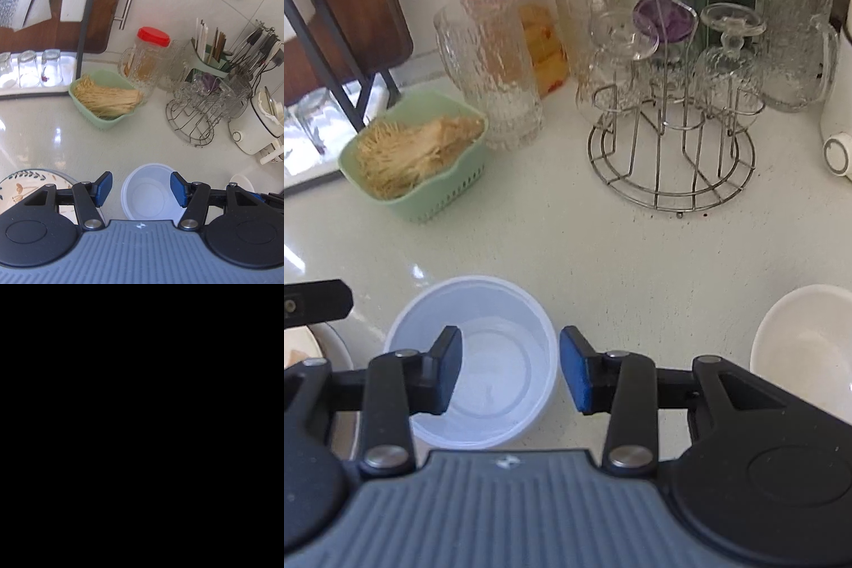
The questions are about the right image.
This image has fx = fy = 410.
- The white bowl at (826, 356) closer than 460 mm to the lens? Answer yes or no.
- Yes
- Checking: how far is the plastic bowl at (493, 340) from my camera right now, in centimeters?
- 30.8 cm
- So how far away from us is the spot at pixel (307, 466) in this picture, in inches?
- 1.9 in
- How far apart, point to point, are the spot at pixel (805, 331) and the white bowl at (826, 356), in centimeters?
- 2.9 cm
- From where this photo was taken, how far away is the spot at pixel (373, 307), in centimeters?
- 35.3 cm
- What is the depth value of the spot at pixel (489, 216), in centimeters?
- 38.5 cm
